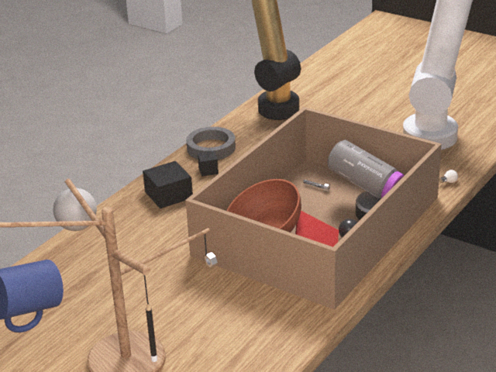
- Depth difference? the surface at (69,78) vs. the pen at (151,332).
- 248cm
- How far does the box at (167,184) sit from the surface at (249,328)?
- 41cm
- Out of the jar at (363,169) and the surface at (3,297), which one is the farther away?
- The jar at (363,169)
- How far off is the box at (167,184) from whoever took this picture?
- 203cm
- What's the distance to the surface at (249,328) from the camera position?
- 174cm
- What is the distance between the jar at (363,169) and the block at (208,163), measured point to point?
- 35cm
- From the camera, how far is the block at (208,163)?
- 214cm
- Which is the more faraway one, the surface at (95,67) or the surface at (5,264)?
- The surface at (95,67)
